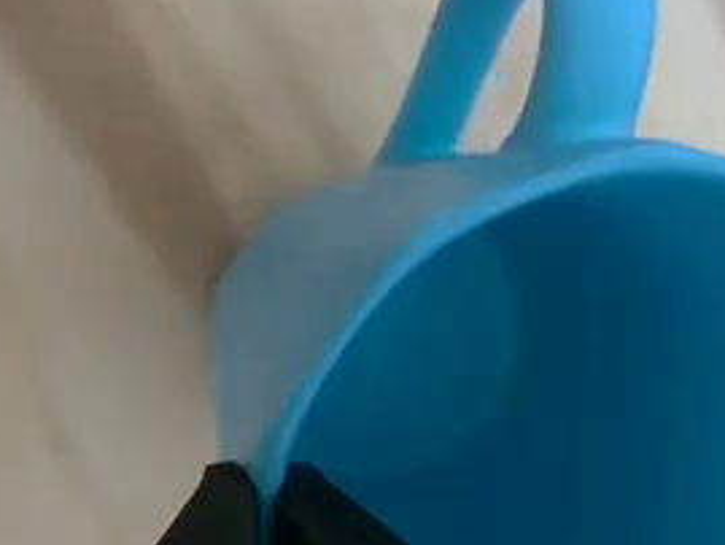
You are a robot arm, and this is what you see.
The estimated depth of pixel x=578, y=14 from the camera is 12.2 cm.
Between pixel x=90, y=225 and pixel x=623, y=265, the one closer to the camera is pixel x=623, y=265.
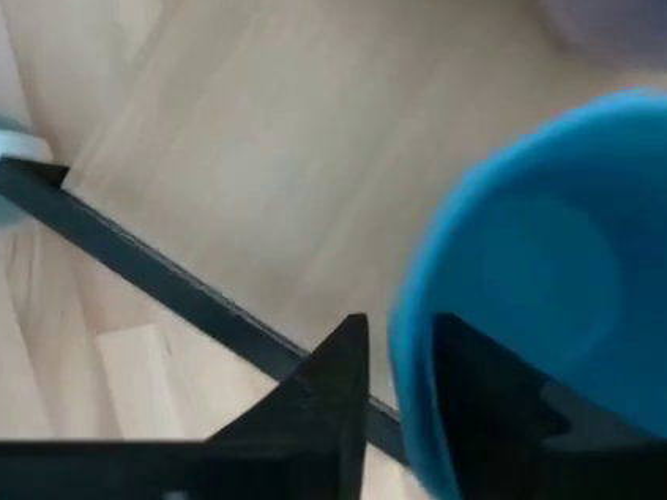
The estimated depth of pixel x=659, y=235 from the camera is 13.2 cm.
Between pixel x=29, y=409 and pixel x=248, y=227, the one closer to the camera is pixel x=248, y=227.
